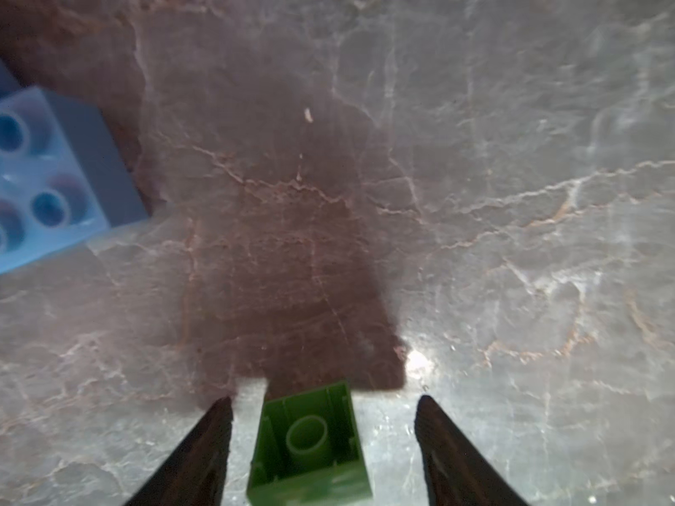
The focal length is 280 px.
Prompt: Say the depth of pixel (275,30). [cm] Answer in a sentence.
Response: The distance between the lens and pixel (275,30) is 7.8cm.

Prompt: Say the depth of pixel (267,153). [cm] Answer in a sentence.
Response: The distance between the lens and pixel (267,153) is 8.4cm.

Prompt: Say the depth of the green brick at (310,442). [cm] Answer in a sentence.
Response: The distance between the lens and the green brick at (310,442) is 8.8cm.

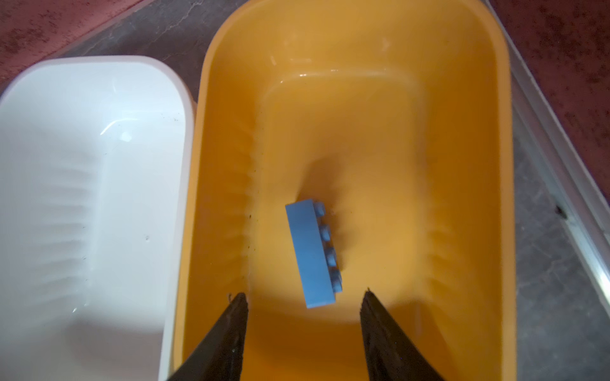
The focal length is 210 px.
Prompt: Say the depth of pixel (297,311). [cm] Answer in a sentence.
Response: The distance between the lens and pixel (297,311) is 16.6cm.

Prompt: Say the depth of pixel (155,68). [cm] Answer in a sentence.
Response: The distance between the lens and pixel (155,68) is 13.6cm.

Prompt: Say the depth of the yellow tub at (462,165). [cm] Answer in a sentence.
Response: The distance between the lens and the yellow tub at (462,165) is 12.5cm.

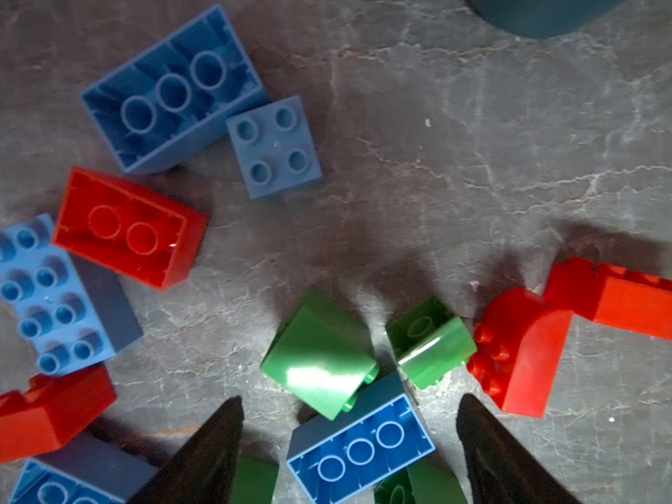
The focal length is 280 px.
Prompt: Say the depth of pixel (92,315). [cm] Answer in a sentence.
Response: The distance between the lens and pixel (92,315) is 13.0cm.

Prompt: Say the depth of the smaller green brick at (434,345). [cm] Answer in a sentence.
Response: The distance between the lens and the smaller green brick at (434,345) is 11.8cm.

Prompt: Say the depth of pixel (203,382). [cm] Answer in a sentence.
Response: The distance between the lens and pixel (203,382) is 15.5cm.

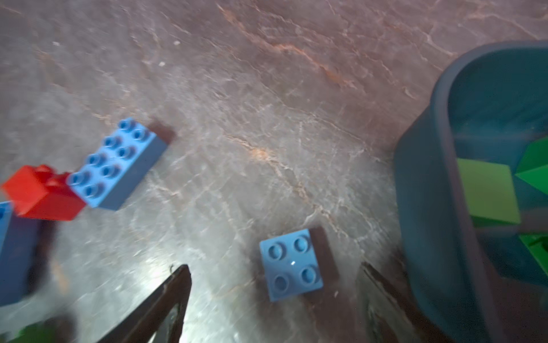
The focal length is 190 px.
Prompt: Say the depth of the small blue four-stud lego at (290,264). [cm] Answer in a sentence.
Response: The distance between the lens and the small blue four-stud lego at (290,264) is 11.7cm.

Prompt: Say the depth of pixel (61,117). [cm] Answer in a sentence.
Response: The distance between the lens and pixel (61,117) is 18.7cm.

Prompt: Say the depth of pixel (394,314). [cm] Answer in a sentence.
Response: The distance between the lens and pixel (394,314) is 6.4cm.

